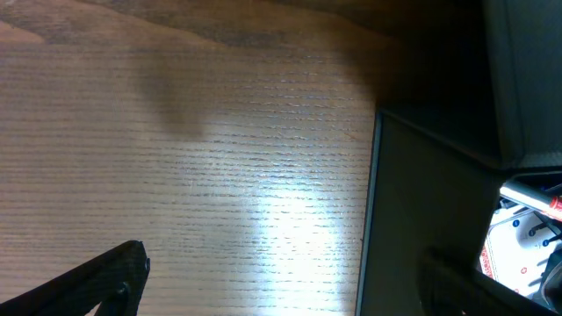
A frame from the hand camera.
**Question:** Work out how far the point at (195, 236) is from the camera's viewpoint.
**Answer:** About 16.5 cm from the camera.

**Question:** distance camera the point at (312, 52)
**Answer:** 13.2 cm from the camera.

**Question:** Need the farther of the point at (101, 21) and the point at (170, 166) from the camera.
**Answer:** Farther: the point at (170, 166)

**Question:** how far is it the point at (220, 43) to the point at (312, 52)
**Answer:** About 4.2 cm, straight-line.

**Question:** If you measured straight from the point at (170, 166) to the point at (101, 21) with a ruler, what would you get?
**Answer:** That's roughly 7.2 cm.

